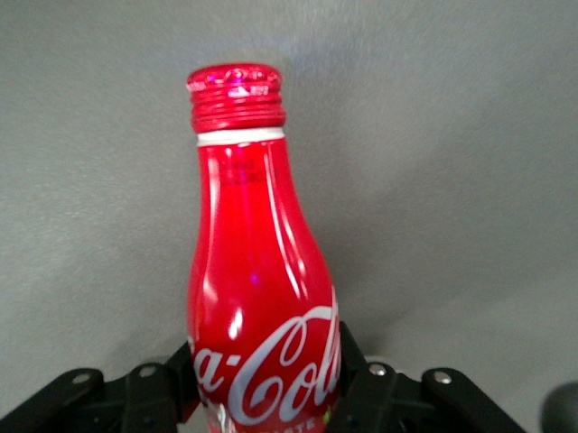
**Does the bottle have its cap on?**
Yes, it does.

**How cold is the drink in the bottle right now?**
Can't tell from a photo.

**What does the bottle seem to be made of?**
It seems to be made of shiny, red-coated metal, probably aluminium.

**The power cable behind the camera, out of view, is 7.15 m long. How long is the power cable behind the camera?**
7.15 m

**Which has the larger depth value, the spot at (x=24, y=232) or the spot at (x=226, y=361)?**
The spot at (x=24, y=232).

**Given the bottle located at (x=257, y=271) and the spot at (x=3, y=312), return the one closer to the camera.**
The bottle located at (x=257, y=271).

